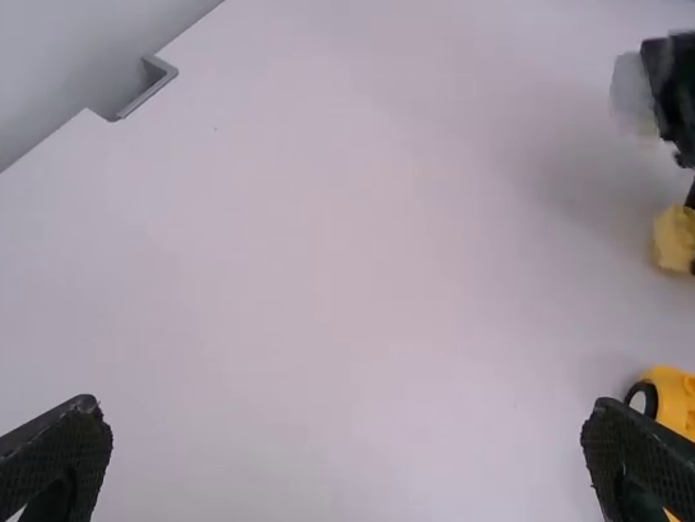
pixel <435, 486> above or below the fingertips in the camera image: below
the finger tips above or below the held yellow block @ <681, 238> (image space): below
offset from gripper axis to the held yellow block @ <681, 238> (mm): right 193, down 47
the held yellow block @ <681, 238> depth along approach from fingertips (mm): 183
